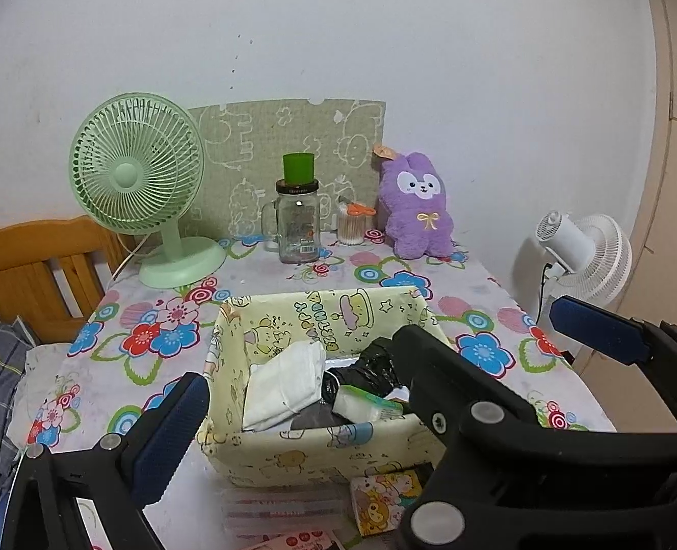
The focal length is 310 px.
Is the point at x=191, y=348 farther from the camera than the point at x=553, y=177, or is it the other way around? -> the point at x=553, y=177
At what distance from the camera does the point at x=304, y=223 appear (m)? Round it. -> 0.51 m
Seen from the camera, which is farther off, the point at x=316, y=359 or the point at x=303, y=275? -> the point at x=303, y=275
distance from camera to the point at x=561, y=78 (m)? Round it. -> 0.55 m
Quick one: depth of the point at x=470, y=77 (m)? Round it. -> 0.55 m
